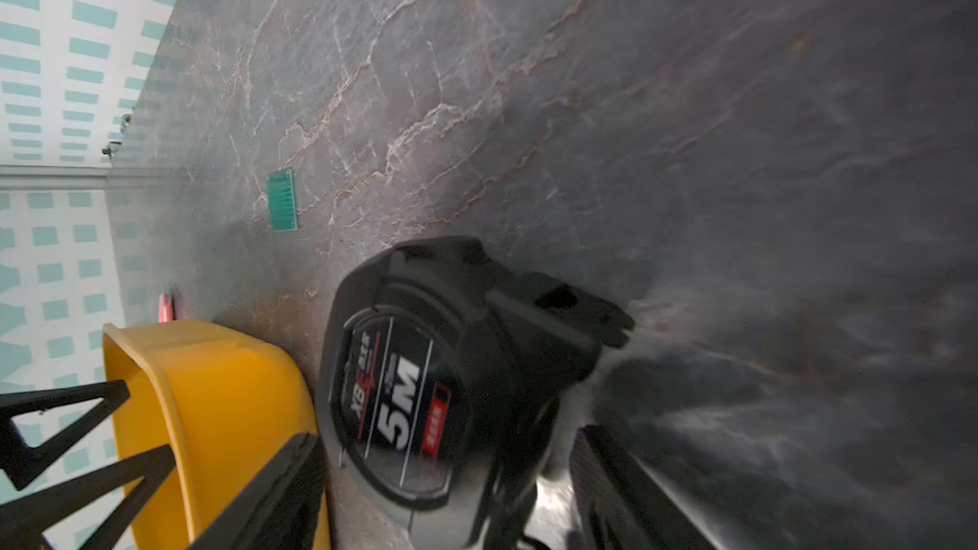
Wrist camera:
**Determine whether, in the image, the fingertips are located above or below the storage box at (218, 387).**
below

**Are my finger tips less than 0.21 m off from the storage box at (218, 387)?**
yep

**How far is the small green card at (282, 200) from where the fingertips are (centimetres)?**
16.6

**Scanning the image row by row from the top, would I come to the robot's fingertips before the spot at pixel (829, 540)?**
yep

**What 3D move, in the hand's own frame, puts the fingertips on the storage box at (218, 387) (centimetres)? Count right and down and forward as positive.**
(-11.0, 5.0, 7.1)

